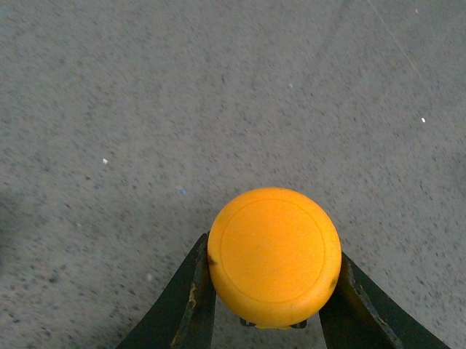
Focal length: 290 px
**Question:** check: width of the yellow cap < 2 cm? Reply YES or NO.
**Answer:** NO.

